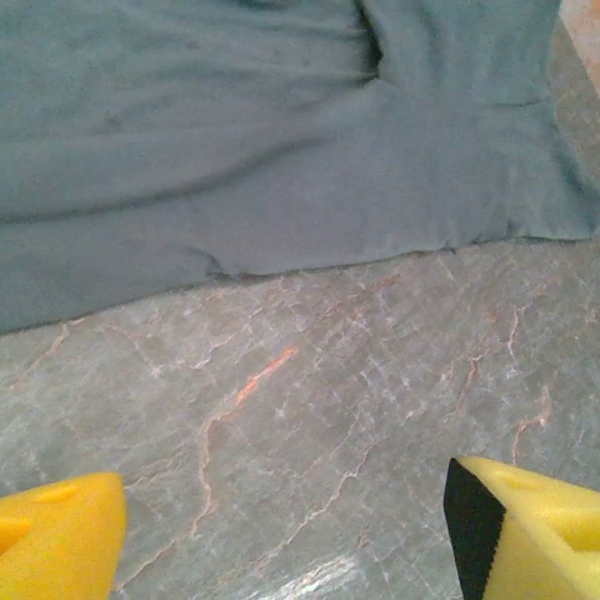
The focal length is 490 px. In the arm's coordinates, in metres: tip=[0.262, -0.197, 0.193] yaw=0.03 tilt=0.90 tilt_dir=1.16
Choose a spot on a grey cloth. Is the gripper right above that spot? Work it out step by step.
Grey cloth: at (93, 155)
Going straight down, the gripper lands at: (119, 479)
Error right in the picture ≈ -0.034 m
Error up in the picture ≈ 0.182 m
Picture right, in the arm's axes = (cos(yaw), sin(yaw)) = (cos(0.03), sin(0.03)) = (1.000, 0.030)
Picture up, in the arm's axes = (-sin(yaw), cos(yaw)) = (-0.030, 1.000)
Move = error right × picture right + error up × picture up = -0.034 × (1.000, 0.030) + 0.182 × (-0.030, 1.000) = (-0.039, 0.181) m
New position = tip + move = (0.262, -0.197) + (-0.039, 0.181) = (0.223, -0.016) m
Distance to move = √((-0.039)² + 0.181²) = 0.185 m
Lined up (within 0.02 m)? 0.185 ≥ 0.02, so no
